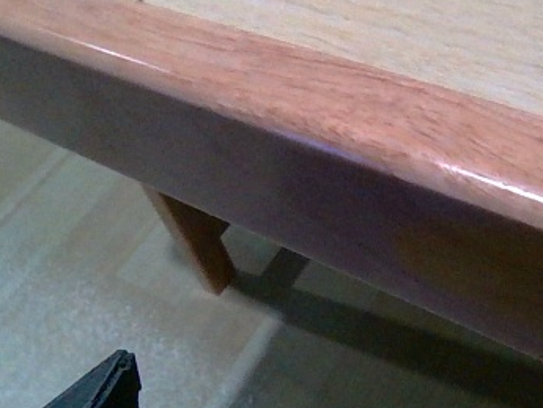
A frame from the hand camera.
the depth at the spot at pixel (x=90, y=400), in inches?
3.4 inches

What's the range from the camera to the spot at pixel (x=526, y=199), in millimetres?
89 millimetres

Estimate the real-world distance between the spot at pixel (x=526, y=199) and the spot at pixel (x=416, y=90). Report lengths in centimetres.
2.9 centimetres

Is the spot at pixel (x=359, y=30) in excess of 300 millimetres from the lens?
no

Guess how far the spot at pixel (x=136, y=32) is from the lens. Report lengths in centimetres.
13.3 centimetres

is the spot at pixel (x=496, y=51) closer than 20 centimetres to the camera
yes

